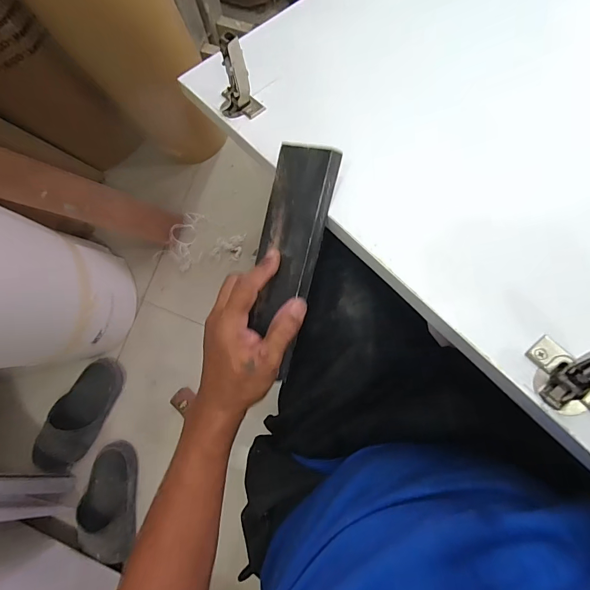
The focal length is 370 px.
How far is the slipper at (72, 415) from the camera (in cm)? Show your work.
Opposite edges: (108, 358), (47, 473)
Physical size parallel to the image plane ≈ 28.3 cm
Apparent size = √((108 - 47)² + (473 - 358)²) = 130 px
Distance from the camera = focal length × physical size / apparent size = 370 × 28.3 / 130 = 80.5 cm
